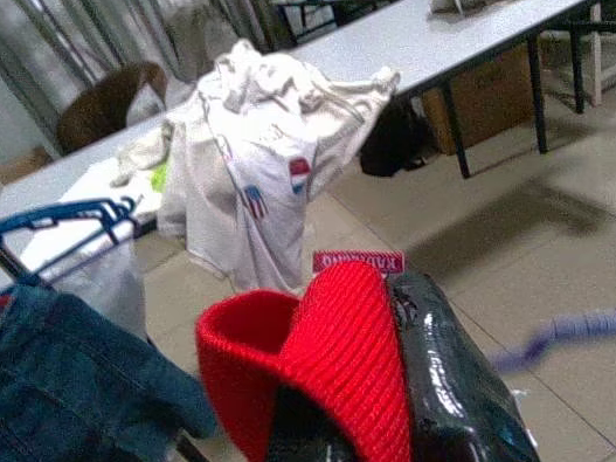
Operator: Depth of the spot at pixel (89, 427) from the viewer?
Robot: Approx. 0.475 metres.
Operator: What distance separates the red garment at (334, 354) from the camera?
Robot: Approx. 0.058 metres.
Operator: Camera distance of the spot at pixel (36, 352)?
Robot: Approx. 0.446 metres.
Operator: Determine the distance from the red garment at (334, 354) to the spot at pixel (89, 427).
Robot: Approx. 0.503 metres.
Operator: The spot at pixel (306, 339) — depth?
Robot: Approx. 0.061 metres.
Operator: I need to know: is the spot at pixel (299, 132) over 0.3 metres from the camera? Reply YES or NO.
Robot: YES.
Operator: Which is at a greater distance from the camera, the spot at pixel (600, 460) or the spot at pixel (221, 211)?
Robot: The spot at pixel (600, 460).
